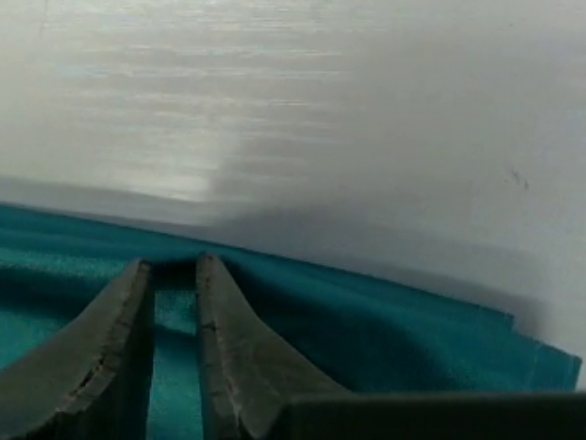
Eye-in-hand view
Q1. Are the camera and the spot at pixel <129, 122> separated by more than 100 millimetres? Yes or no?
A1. yes

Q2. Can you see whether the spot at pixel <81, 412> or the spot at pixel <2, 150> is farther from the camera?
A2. It would be the spot at pixel <2, 150>.

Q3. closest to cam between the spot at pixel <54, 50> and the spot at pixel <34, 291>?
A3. The spot at pixel <54, 50>, by the look of it.

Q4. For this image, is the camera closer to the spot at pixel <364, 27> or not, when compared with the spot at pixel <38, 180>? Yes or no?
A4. yes

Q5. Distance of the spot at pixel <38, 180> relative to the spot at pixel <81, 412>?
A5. The distance is about 110 millimetres.

